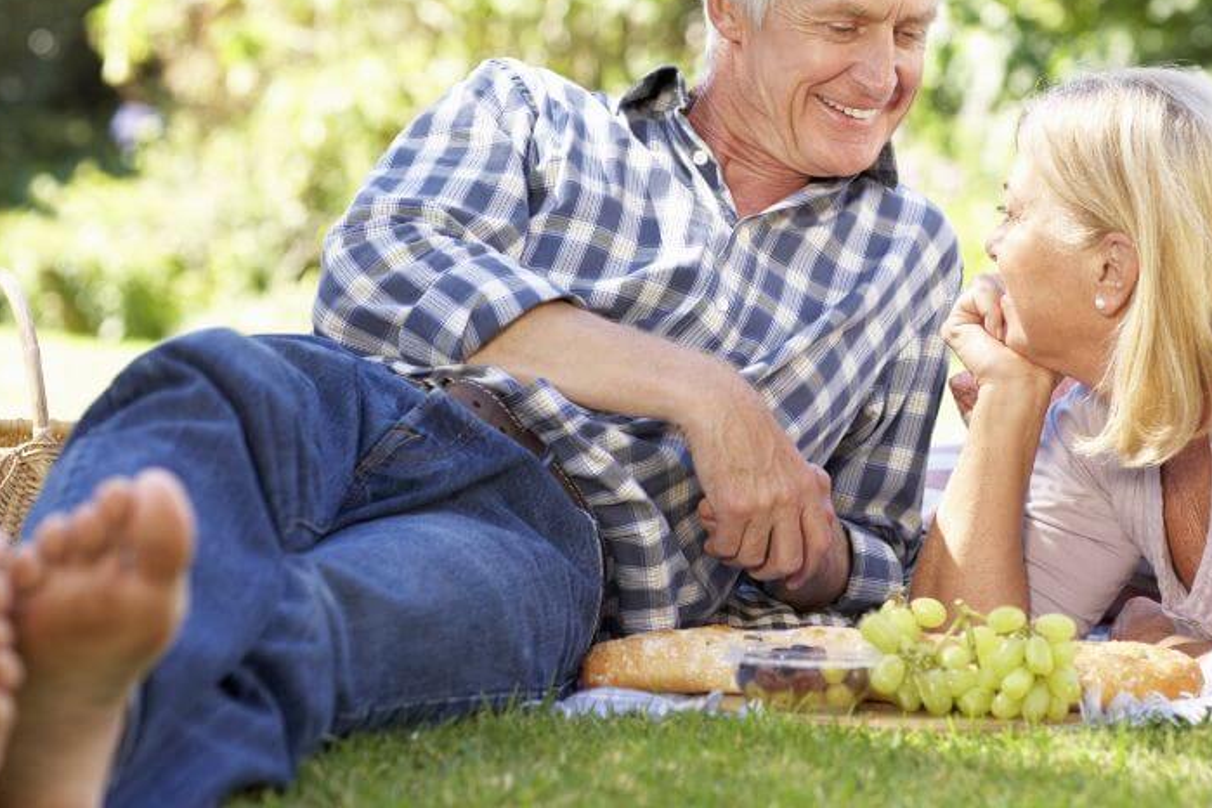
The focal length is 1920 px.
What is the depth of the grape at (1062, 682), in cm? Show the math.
Opposite edges: (1056, 651), (1069, 711)
Actual size: about 9.0 cm
Size in the image = sqrt((1069 - 1056)^2 + (711 - 651)^2) = 61 px
Depth = focal length * actual size / size in the image = 1920 * 9.0 / 61 = 283.3 cm
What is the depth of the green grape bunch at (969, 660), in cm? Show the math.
Opposite edges: (858, 630), (1078, 646)
Actual size: about 33.4 cm
Size in the image = sqrt((1078 - 858)^2 + (646 - 630)^2) = 221 px
Depth = focal length * actual size / size in the image = 1920 * 33.4 / 221 = 290.2 cm
